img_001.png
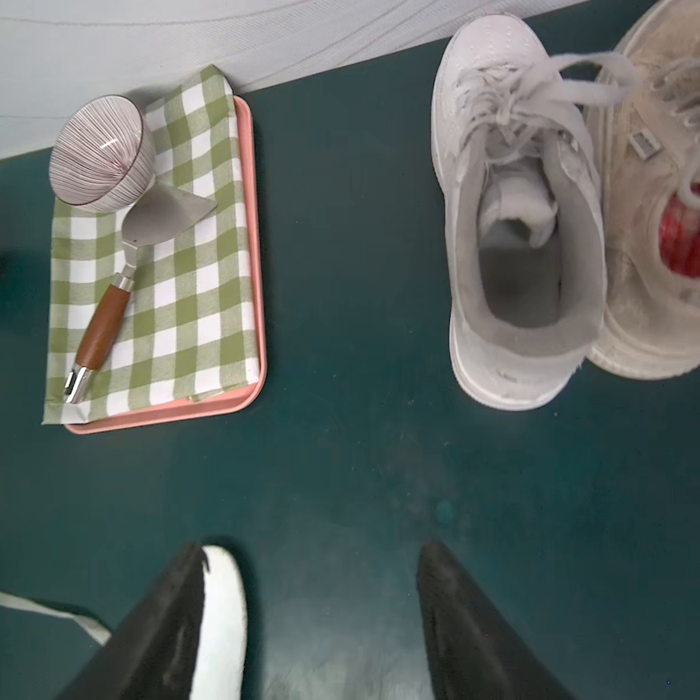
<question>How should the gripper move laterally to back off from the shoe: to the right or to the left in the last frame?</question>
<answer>left</answer>
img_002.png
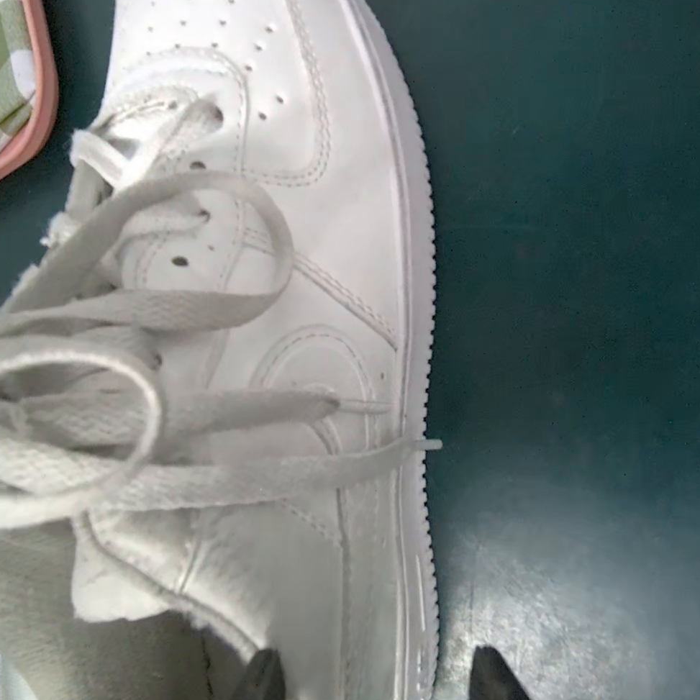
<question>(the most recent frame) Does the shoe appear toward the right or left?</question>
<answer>left</answer>
